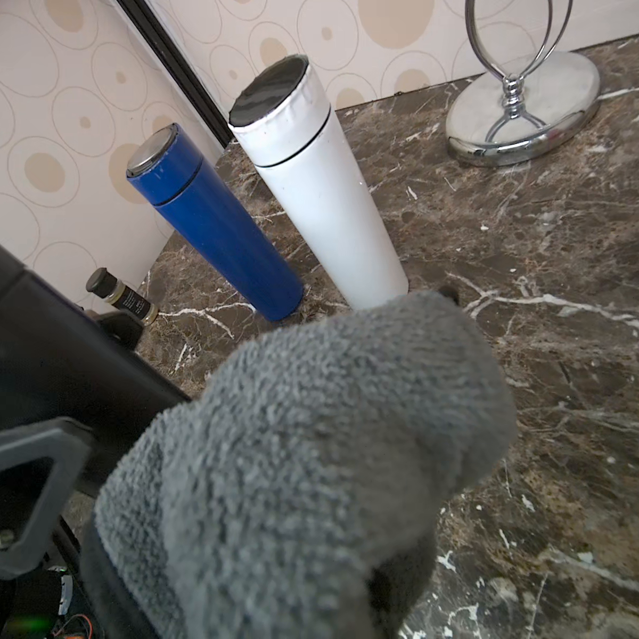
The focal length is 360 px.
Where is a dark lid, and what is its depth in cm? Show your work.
Pixel: (278, 81)
Opposite edges: (233, 125), (303, 55)
Size in pixels = sqrt((303 - 233)^2 + (125 - 55)^2) = 99 px
Physical size ≈ 5.9 cm
Depth = focal length * physical size / size in pixels = 360 * 5.9 / 99 = 21.5 cm
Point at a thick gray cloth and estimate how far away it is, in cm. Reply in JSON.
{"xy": [256, 533], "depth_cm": 5.4}
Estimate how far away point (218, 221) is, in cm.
33.6
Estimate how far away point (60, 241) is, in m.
0.627
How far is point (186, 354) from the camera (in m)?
0.506
